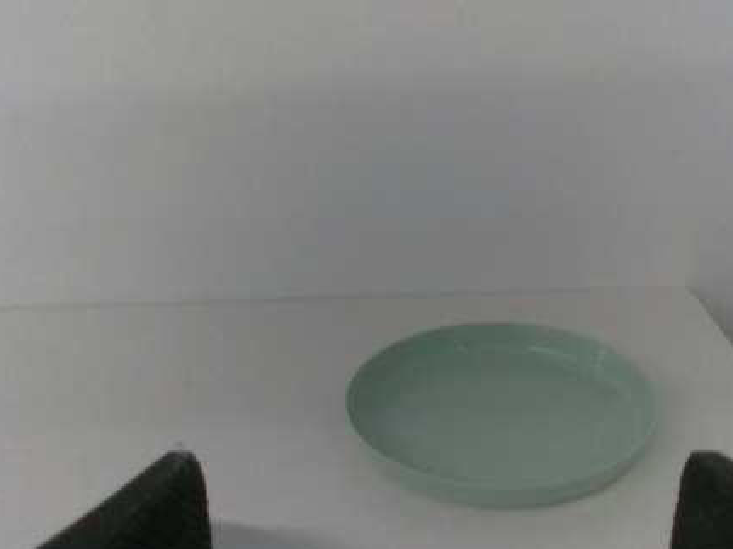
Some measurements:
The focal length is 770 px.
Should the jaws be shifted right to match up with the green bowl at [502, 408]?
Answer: Yes.
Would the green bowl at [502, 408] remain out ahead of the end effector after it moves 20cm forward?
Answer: Yes.
